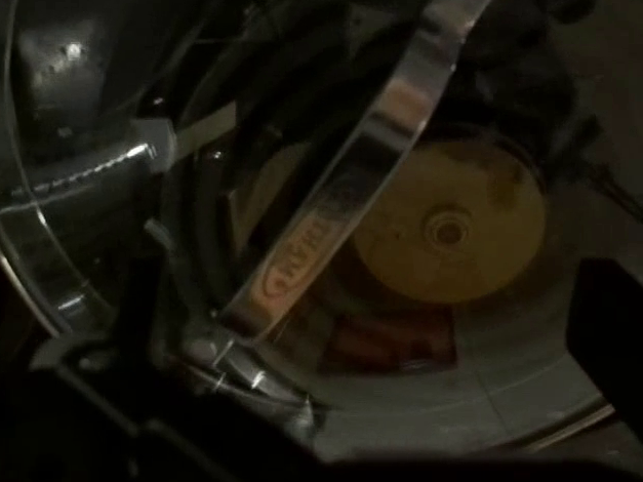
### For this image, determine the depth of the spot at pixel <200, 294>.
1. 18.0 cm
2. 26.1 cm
2. 26.1 cm

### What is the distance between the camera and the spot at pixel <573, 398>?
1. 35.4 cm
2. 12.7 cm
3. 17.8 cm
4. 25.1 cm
4. 25.1 cm

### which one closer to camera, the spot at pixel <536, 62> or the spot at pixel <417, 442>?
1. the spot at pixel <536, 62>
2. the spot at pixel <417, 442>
1. the spot at pixel <536, 62>

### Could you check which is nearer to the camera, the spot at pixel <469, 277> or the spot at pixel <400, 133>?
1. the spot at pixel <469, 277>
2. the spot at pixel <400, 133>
2. the spot at pixel <400, 133>

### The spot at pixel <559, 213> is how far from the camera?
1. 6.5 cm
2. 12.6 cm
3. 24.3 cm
3. 24.3 cm

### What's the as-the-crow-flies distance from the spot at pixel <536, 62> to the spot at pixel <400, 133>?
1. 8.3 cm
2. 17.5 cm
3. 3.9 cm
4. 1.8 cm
1. 8.3 cm

